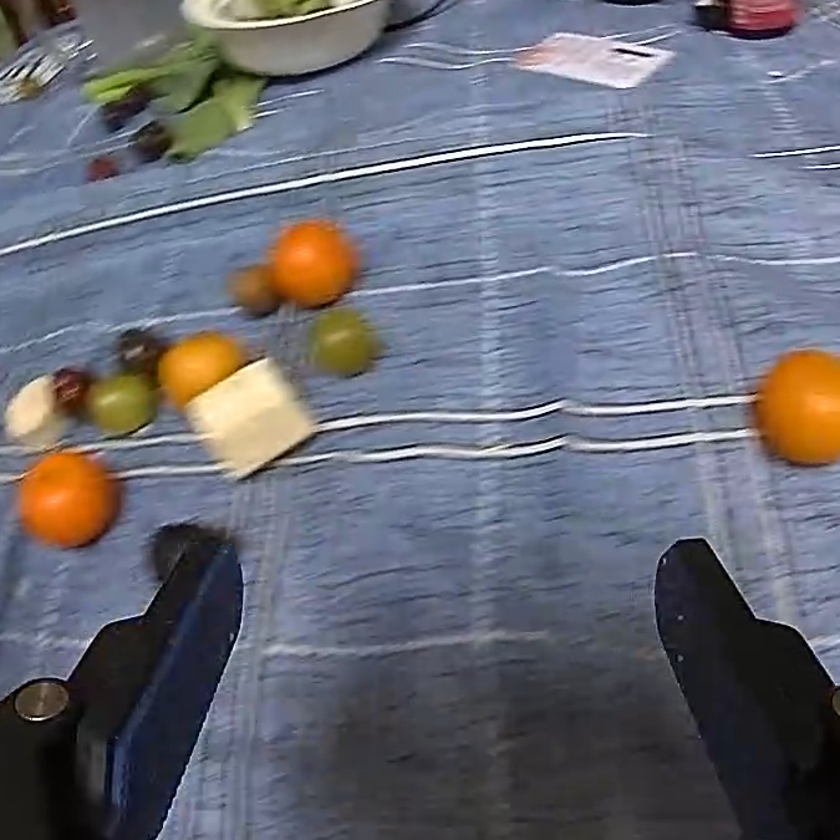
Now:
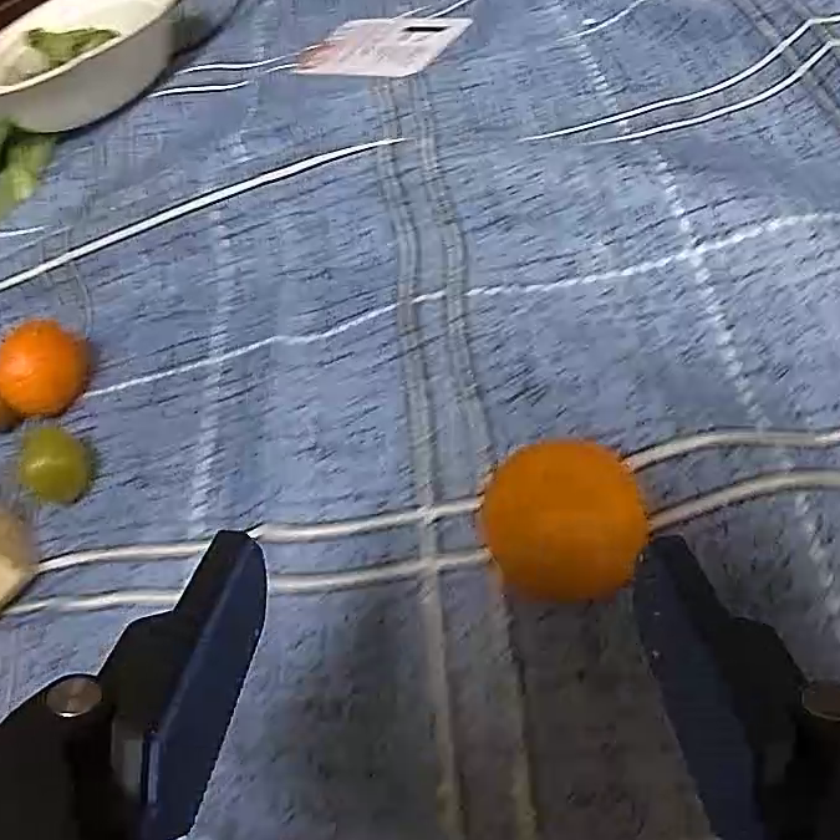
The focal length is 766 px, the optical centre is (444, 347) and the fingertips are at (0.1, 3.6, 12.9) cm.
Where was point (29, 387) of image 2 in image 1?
[312, 276]
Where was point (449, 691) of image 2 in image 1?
[723, 523]
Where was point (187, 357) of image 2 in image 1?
[459, 274]
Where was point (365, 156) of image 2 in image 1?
[617, 142]
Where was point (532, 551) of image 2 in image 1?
[799, 424]
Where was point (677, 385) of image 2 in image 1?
out of view
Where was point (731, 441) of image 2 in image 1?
out of view
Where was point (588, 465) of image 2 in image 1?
[838, 365]
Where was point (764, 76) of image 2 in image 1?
out of view
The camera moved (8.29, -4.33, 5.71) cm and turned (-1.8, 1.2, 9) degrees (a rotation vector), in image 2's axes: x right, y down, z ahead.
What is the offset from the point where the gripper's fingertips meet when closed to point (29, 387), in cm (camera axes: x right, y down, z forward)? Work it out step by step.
Same point in image 1: (312, 276)
Lens distortion: too large to triangulate
Estimated depth ~ 24.3 cm
Right of the camera ~ -14.8 cm
Down from the camera ~ 1.4 cm
Offset = (right, down, depth) - fingertips = (-14.8, 1.4, 24.3) - (0.1, 3.6, 12.9) = (-14.9, -2.2, 11.4) cm
Between the fingers? no
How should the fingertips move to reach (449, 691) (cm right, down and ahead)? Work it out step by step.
Same point in image 1: (723, 523)
Lens distortion: too large to triangulate
Estimated depth ~ 15.5 cm
Right of the camera ~ 0.1 cm
Down from the camera ~ 7.5 cm
Offset = (right, down, depth) - fingertips = (0.1, 7.5, 15.5) - (0.1, 3.6, 12.9) = (0.0, 3.9, 2.6) cm
Between the fingers? no
